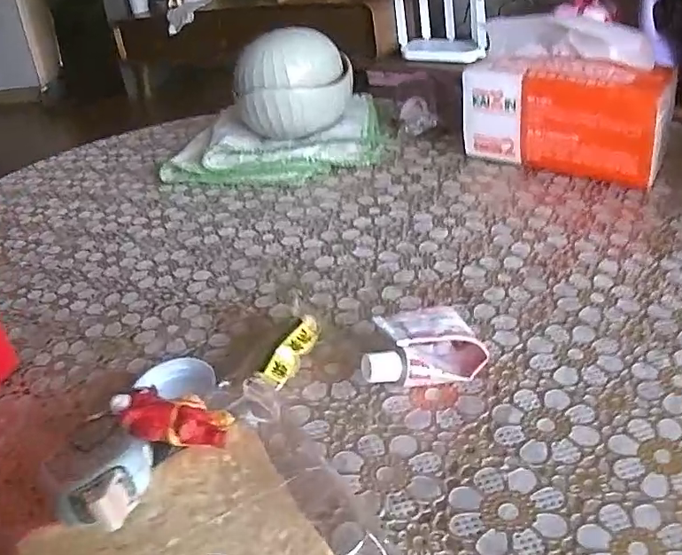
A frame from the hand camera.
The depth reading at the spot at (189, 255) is 40.2 centimeters.
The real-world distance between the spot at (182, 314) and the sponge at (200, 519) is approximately 16.0 centimeters.
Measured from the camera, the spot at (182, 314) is 35.1 centimeters away.
